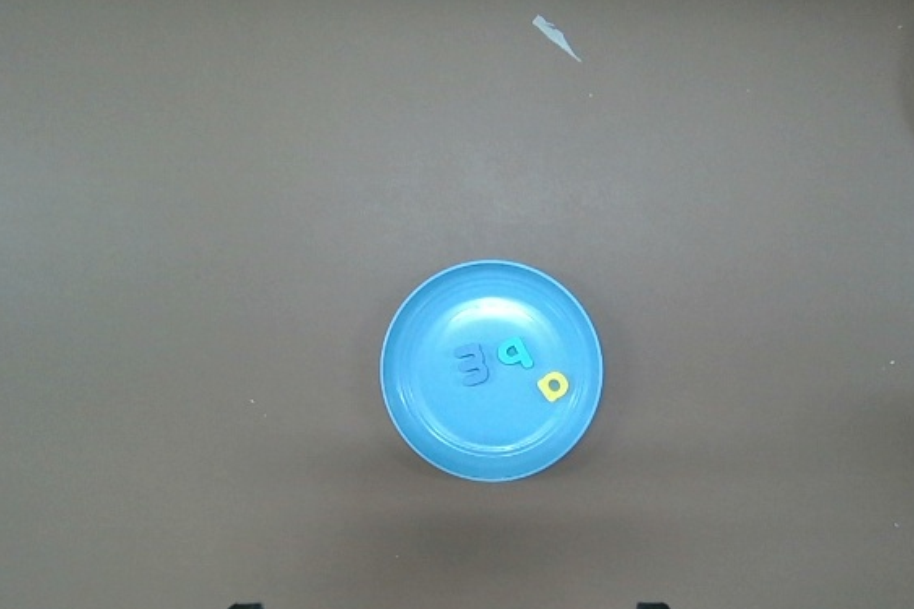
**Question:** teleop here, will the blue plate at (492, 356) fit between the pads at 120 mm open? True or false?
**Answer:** false

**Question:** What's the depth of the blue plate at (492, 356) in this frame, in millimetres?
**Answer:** 569 mm

